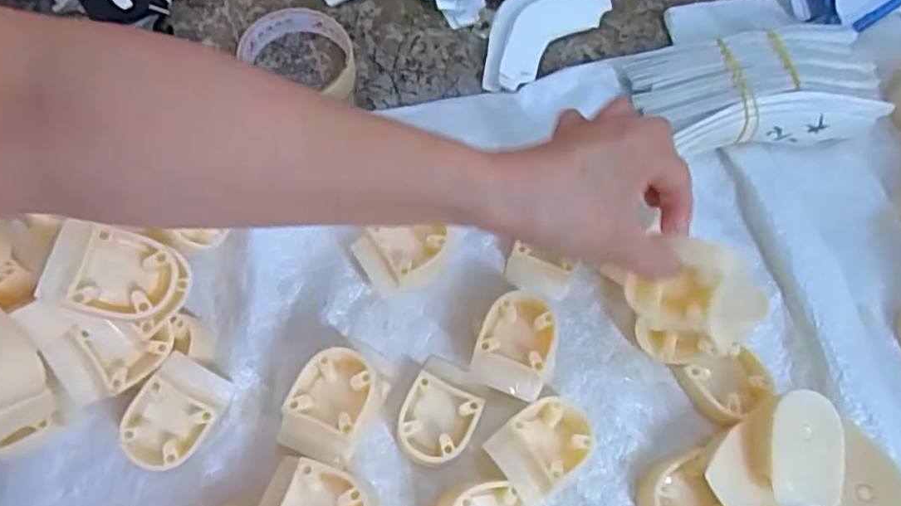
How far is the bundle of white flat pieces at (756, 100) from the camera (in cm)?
45.8
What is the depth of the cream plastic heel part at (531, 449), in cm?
37.2
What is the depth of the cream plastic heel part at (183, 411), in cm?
37.1
